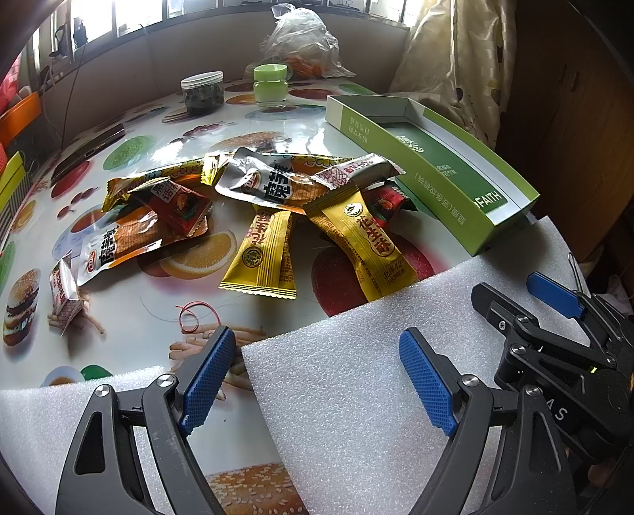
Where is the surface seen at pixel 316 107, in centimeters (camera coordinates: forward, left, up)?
(30.9, -0.2, 23.8)

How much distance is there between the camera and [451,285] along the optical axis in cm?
13.7

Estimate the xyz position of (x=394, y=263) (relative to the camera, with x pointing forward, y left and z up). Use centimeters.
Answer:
(13.1, -4.4, 0.2)

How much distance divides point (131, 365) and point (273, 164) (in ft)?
0.531

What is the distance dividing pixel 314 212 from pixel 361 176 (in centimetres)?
4.5

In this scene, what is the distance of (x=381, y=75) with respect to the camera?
22.66 inches

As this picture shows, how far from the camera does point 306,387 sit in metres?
0.101

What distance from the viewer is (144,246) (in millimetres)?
139

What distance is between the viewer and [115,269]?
0.132m

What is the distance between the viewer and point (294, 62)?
1.283 ft

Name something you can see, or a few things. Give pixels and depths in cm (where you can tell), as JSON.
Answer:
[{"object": "open green box", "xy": [444, 166], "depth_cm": 23.1}, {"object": "phone", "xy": [89, 149]}, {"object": "green-lidded jar", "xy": [270, 85], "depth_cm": 28.0}, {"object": "white foam sheet", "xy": [357, 388], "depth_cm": 10.2}, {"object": "clear plastic bag", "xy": [301, 44]}, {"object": "dark-filled jar", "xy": [202, 93], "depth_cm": 27.4}]

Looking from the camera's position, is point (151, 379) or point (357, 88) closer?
point (151, 379)

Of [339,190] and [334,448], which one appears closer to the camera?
[334,448]

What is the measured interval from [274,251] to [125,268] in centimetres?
11.3

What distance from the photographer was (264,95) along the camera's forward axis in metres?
0.290

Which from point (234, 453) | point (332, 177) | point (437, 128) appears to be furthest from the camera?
point (437, 128)

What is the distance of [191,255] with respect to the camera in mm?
144

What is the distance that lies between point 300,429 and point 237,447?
0.032m
